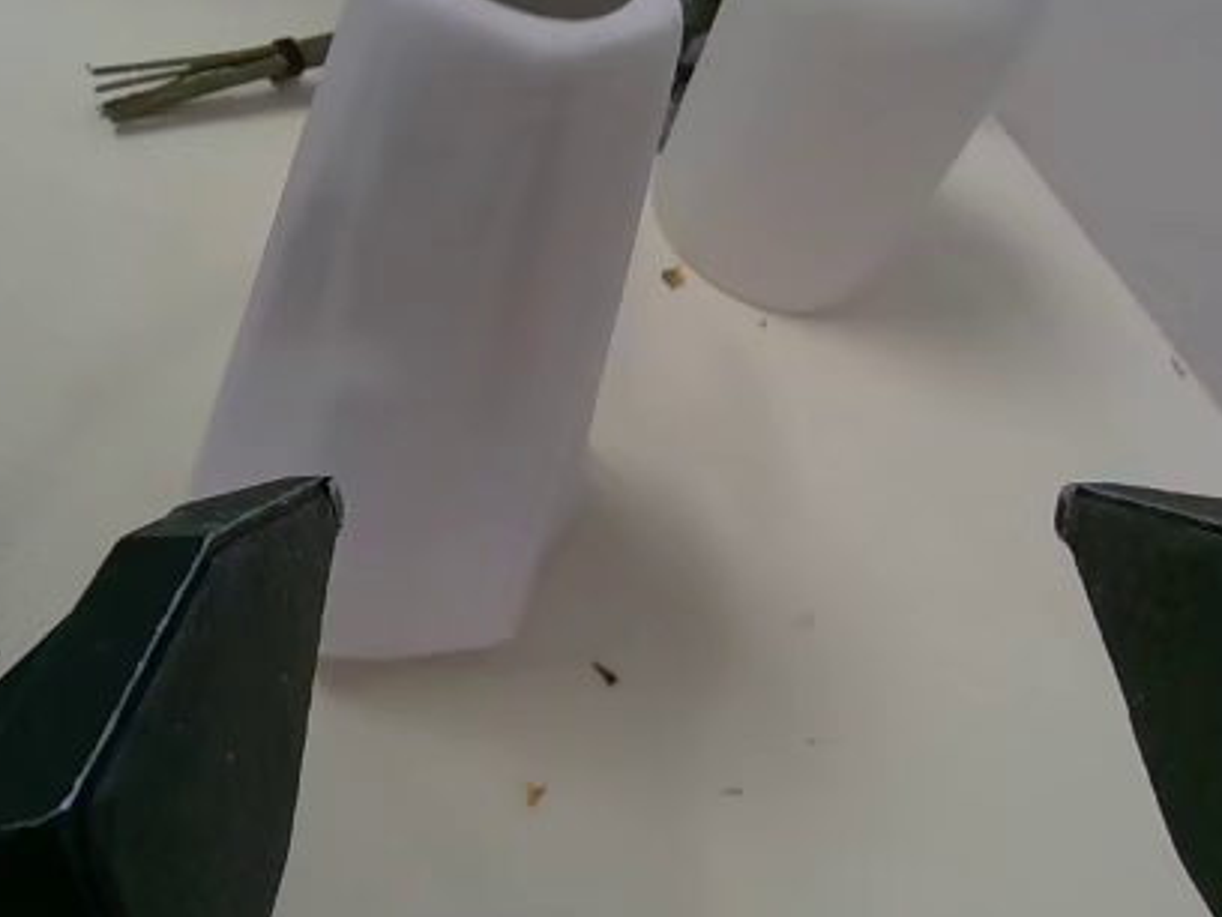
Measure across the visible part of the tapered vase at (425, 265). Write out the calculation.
Real size ~ 5.5 cm
Edges: (277, 218), (613, 325)
Size in the image = sqrt((613 - 277)**2 + (325 - 218)**2) = 353 px
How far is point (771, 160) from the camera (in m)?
0.309
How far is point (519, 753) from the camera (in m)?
0.240
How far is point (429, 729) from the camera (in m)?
0.238
